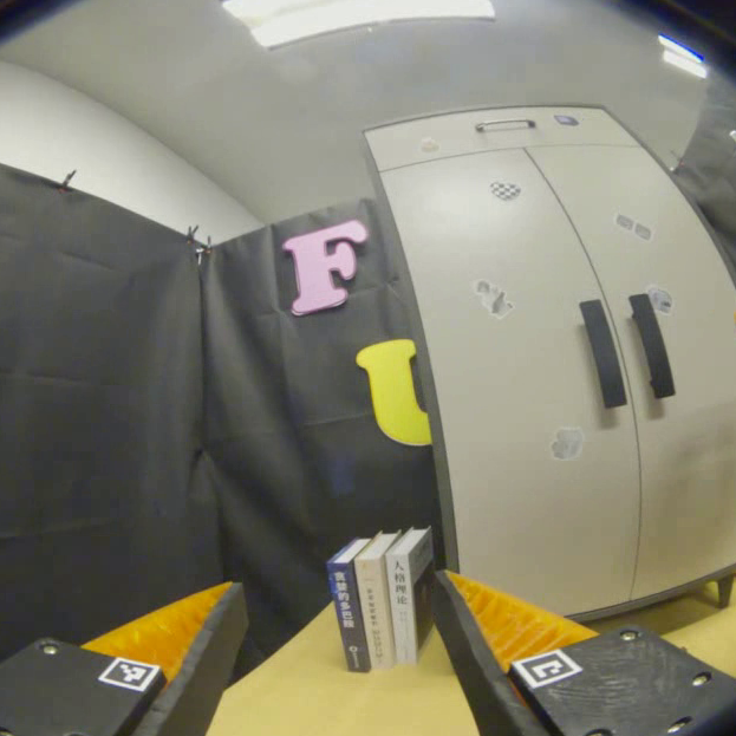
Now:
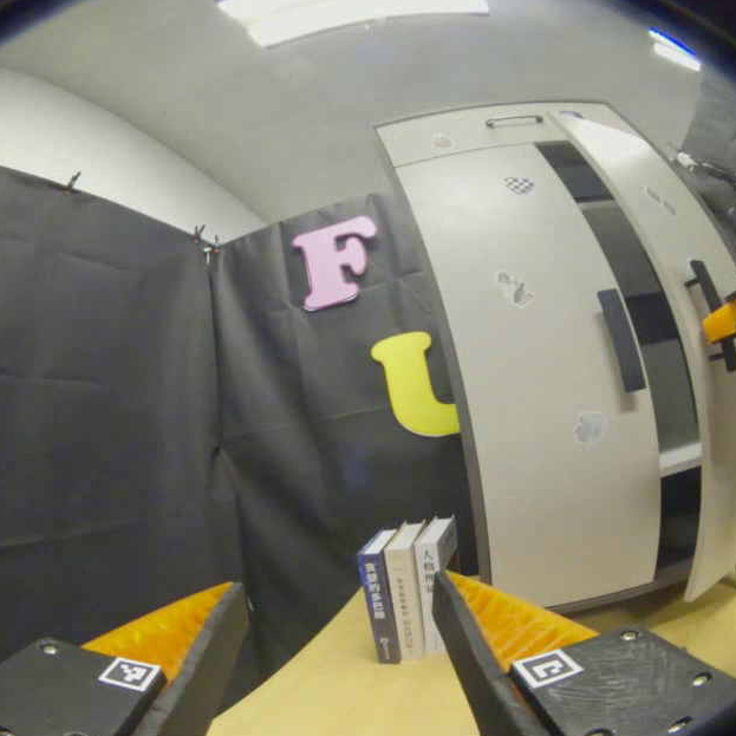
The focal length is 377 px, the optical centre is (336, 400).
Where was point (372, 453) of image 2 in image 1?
[354, 460]
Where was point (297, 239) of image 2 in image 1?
[288, 242]
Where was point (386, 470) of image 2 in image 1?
[367, 478]
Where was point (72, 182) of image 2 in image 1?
[67, 180]
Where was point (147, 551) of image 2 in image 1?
[125, 550]
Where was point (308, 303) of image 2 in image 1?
[296, 307]
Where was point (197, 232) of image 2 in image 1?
[191, 232]
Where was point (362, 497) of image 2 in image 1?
[341, 505]
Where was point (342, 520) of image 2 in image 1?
[320, 526]
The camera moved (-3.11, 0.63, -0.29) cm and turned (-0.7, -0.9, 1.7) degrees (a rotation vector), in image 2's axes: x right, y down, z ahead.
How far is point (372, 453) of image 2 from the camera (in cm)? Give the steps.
Match in image 1: (354, 460)
Lens distortion: too large to triangulate
Estimated depth ≈ 110.9 cm
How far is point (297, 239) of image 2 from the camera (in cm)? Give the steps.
Match in image 1: (288, 242)
Lens distortion: too large to triangulate
Estimated depth ≈ 122.6 cm
